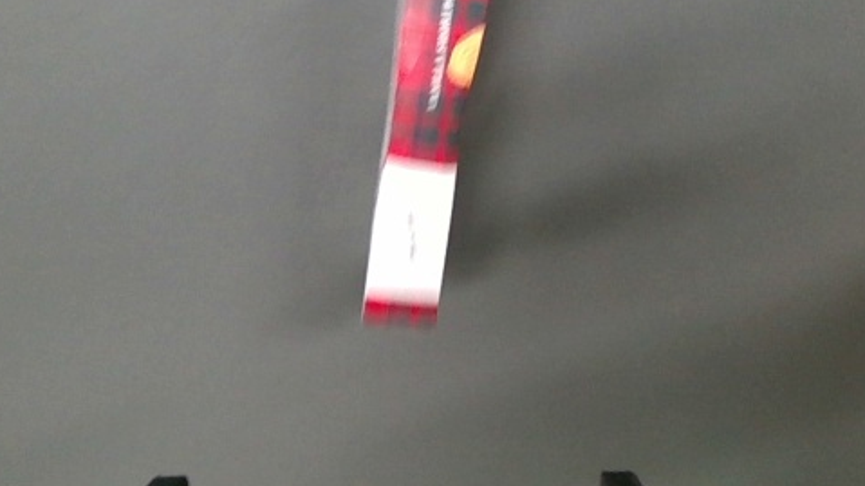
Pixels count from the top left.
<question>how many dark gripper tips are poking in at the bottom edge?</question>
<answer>two</answer>
<question>Horizontal and vertical move so the jaws point at the box at 434,109?</question>
<answer>right 9 mm; up 92 mm</answer>
<question>What's the distance from my viewpoint to the box at 434,109?</question>
<answer>roughly 346 mm</answer>
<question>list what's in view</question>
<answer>long red, black and white package, grey surface, two dark tips at the bottom edge</answer>
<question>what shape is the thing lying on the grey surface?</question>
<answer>It's a long, narrow rectangular shape, cut off by the top of the frame.</answer>
